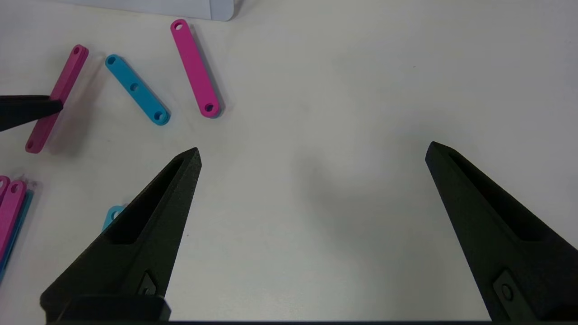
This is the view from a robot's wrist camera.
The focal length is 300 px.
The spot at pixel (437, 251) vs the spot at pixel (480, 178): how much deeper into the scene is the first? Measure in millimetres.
The range offset of the spot at pixel (437, 251) beyond the spot at pixel (480, 178) is 136 millimetres.
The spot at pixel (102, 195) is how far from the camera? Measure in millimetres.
The spot at pixel (102, 195) appears at a camera distance of 297 millimetres.
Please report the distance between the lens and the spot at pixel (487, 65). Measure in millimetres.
The spot at pixel (487, 65) is at a depth of 267 millimetres.
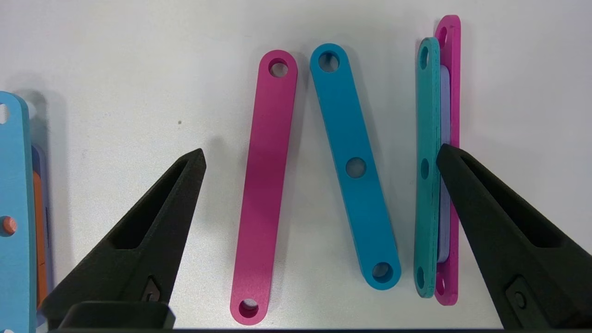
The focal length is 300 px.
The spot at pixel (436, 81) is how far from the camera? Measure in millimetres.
The spot at pixel (436, 81) appears at a camera distance of 128 millimetres.
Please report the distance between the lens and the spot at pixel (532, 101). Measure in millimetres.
The spot at pixel (532, 101) is at a depth of 147 millimetres.
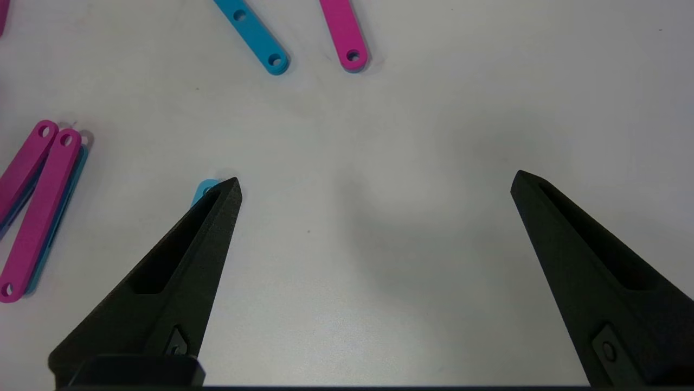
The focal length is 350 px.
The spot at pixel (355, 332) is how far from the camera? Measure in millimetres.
The spot at pixel (355, 332) appears at a camera distance of 218 millimetres.
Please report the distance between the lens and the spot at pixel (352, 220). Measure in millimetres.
The spot at pixel (352, 220) is at a depth of 232 millimetres.
